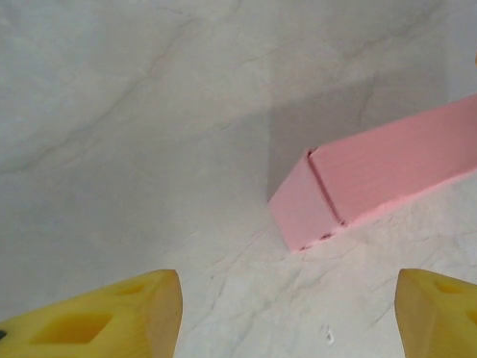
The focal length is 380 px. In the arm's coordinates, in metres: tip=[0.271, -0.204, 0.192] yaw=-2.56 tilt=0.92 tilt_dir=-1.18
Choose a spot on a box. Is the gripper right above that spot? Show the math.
Box: pixel (406, 161)
Spot straight below the gripper: (222, 312)
Error right in the picture ≈ 0.081 m
Error up in the picture ≈ 0.070 m
Picture right, in the arm's axes = (cos(yaw), sin(yaw)) = (cos(-2.56), sin(-2.56)) = (-0.836, -0.549)
Picture up, in the arm's axes = (-sin(yaw), cos(yaw)) = (0.549, -0.836)
Move = error right · picture right + error up · picture up = 0.081 · (-0.836, -0.549) + 0.070 · (0.549, -0.836) = (-0.029, -0.103) m
New position = tip + move = (0.271, -0.204) + (-0.029, -0.103) = (0.242, -0.307) m
Length of the move = √((-0.029)² + (-0.103)²) = 0.107 m
Lined up (within 0.02 m)? 0.107 ≥ 0.02, so no
